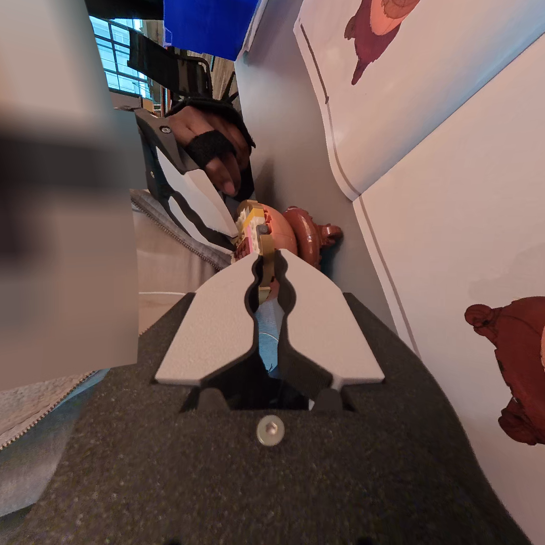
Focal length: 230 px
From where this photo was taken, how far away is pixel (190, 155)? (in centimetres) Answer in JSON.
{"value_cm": 18.3}

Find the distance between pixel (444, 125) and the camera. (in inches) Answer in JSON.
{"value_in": 4.2}

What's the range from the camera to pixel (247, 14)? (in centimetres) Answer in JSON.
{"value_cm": 29.2}

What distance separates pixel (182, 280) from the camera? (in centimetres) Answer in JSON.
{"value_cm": 27.3}

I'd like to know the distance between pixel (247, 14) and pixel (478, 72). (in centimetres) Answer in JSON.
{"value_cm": 33.8}

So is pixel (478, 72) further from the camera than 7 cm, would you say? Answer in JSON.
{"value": true}

